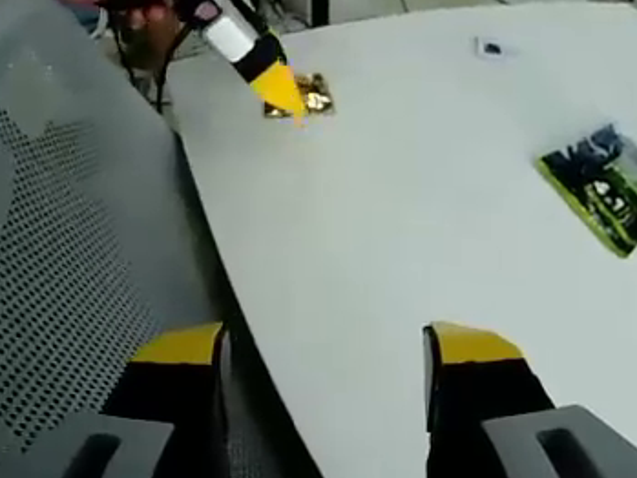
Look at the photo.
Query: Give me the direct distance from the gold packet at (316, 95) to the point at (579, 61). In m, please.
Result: About 0.393 m.
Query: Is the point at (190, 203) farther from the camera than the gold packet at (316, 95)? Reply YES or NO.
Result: NO.
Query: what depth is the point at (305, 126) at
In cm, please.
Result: About 31.5 cm.
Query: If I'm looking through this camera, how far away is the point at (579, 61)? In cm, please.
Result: About 41.0 cm.
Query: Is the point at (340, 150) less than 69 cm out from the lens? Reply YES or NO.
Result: YES.
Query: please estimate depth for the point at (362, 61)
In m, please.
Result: About 0.376 m.
